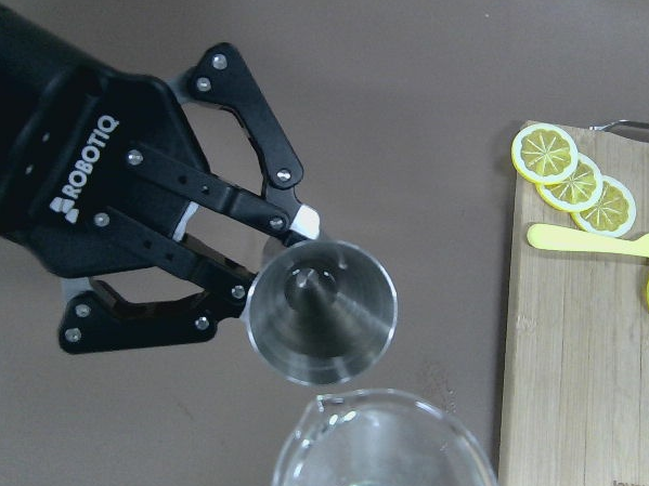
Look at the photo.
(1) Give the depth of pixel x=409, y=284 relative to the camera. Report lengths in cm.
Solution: 43.8 cm
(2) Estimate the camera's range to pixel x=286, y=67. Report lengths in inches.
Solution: 18.8 in
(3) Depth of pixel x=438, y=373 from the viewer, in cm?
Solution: 42.3 cm
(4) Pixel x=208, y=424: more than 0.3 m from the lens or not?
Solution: Yes
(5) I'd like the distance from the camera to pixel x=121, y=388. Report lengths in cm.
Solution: 40.9 cm
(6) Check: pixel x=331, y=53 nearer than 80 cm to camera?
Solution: Yes
